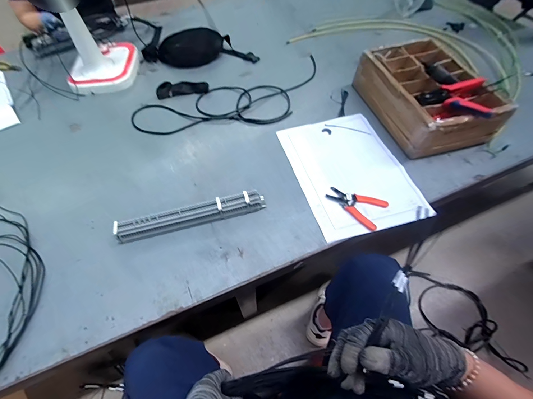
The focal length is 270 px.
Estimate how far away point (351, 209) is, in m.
0.69
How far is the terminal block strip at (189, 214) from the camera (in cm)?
68.0
